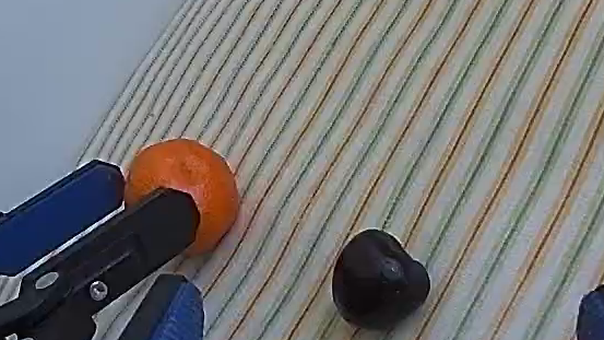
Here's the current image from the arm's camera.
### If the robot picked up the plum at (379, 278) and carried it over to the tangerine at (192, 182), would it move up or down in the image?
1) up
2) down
1) up

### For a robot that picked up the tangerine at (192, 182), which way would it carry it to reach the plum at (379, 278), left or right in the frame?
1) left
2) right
2) right

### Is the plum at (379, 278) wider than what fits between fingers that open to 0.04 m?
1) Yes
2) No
2) No

